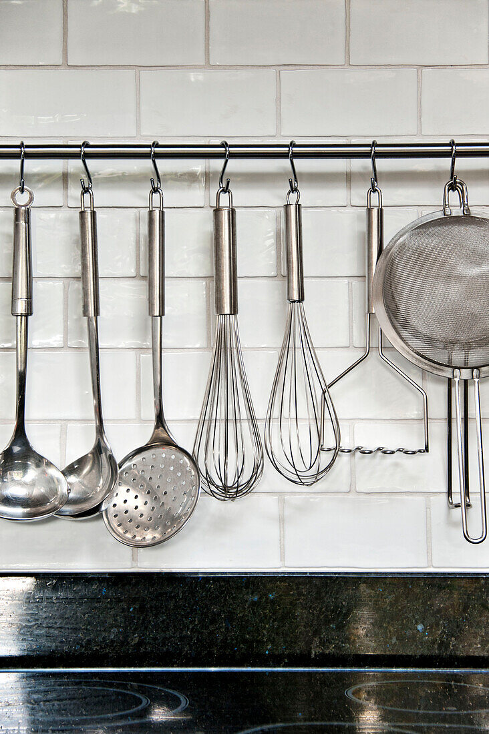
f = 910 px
**Question:** Please tell me the depth of the fine mesh sieve at (441, 305) as seen from the camera. I need it in meters.
**Answer:** around 0.870 meters

**Question:** distance camera the second ladle at (101, 456)
I need it in meters.
**Answer:** around 0.895 meters

**Question:** Calculate the distance from the fine mesh sieve at (441, 305) to the point at (321, 554). I need it in meters.
**Answer:** around 0.273 meters

**Question:** Camera-to-point at (272, 369) range? I need it in meters.
**Answer:** around 0.916 meters

**Question:** How far does the point at (473, 278) lie from the point of view of this shot? I need it in meters.
**Answer:** around 0.865 meters

**Question:** depth of the point at (6, 111)
I need it in meters.
**Answer:** around 0.915 meters

